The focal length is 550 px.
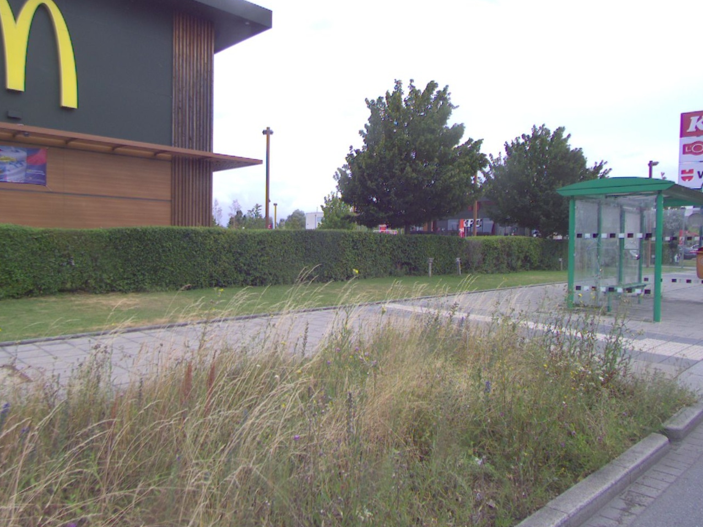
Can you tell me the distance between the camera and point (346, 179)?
1909cm

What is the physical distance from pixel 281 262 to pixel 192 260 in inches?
102

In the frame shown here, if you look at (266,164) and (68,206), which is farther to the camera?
(266,164)

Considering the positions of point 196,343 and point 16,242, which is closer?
point 196,343

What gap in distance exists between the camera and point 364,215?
1891 cm

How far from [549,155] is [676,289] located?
1081cm

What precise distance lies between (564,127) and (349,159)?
464 inches

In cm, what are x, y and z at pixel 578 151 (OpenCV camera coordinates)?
(966, -466, 2471)

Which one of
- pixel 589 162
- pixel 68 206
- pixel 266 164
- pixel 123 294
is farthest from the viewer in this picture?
pixel 589 162

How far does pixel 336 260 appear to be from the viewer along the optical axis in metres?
15.5

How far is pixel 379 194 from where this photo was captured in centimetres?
1809

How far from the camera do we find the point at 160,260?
1148 centimetres

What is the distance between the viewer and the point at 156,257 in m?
11.4

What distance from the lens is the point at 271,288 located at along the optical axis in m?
12.7

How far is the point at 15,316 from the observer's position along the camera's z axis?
25.4 feet

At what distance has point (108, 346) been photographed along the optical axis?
6.24 meters

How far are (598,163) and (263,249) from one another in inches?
720

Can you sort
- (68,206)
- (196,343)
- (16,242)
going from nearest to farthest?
1. (196,343)
2. (16,242)
3. (68,206)

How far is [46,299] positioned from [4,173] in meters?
7.19

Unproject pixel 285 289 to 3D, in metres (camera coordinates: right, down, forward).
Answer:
(-1.53, 0.57, 12.44)

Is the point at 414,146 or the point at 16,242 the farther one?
the point at 414,146

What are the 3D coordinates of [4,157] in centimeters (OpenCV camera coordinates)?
(-969, -285, 1434)

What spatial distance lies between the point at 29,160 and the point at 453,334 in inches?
565
